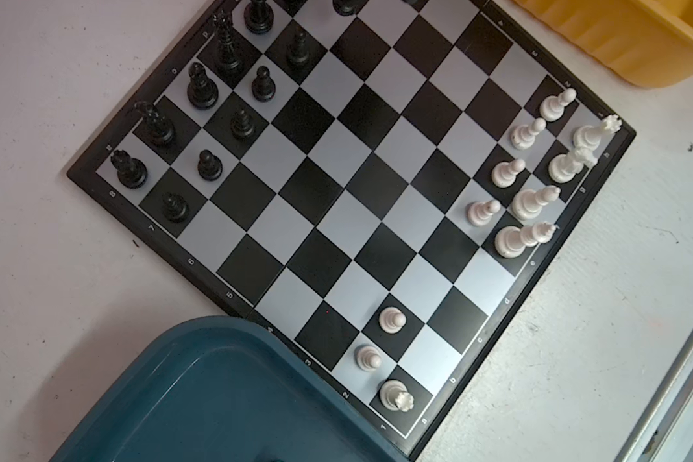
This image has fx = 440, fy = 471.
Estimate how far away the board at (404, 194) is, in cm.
29.1
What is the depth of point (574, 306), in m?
0.32
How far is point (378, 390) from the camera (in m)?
0.29
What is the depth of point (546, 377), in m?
0.32
